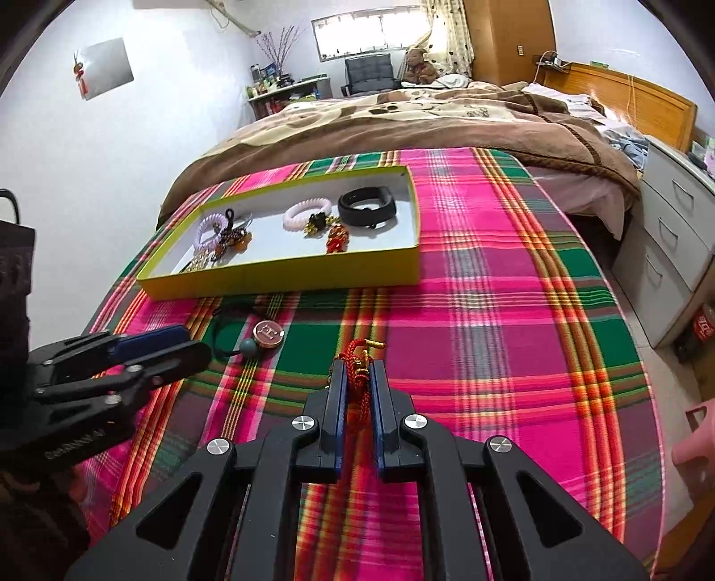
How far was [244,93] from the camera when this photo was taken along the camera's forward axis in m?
1.937

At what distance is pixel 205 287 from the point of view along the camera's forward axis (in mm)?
214

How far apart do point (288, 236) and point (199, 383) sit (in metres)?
0.161

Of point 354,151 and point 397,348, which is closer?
point 397,348

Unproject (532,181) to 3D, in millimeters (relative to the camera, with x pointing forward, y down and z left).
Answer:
(272, -151, -225)

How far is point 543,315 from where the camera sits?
0.150 meters

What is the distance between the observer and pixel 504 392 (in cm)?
12.6

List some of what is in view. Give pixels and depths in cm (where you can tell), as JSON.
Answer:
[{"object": "brown blanket", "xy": [402, 125], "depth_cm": 71.9}, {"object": "yellow-walled tray", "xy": [286, 275], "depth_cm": 19.3}, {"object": "red knotted cord charm", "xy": [358, 358]}, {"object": "pink bracelet", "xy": [306, 215]}, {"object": "round copper pendant", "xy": [268, 333], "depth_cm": 17.5}, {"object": "black band", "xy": [368, 207]}]

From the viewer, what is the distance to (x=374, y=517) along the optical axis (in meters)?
0.097

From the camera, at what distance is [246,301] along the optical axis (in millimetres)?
212

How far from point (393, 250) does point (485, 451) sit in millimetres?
127

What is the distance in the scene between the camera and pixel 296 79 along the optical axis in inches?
84.44

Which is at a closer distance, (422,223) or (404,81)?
(422,223)

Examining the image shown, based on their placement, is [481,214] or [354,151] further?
[354,151]

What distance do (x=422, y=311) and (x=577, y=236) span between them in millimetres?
179

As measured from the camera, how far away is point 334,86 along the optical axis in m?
2.200

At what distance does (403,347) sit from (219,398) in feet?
0.399

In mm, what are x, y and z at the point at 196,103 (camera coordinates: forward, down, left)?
(1427, -1492, 1205)
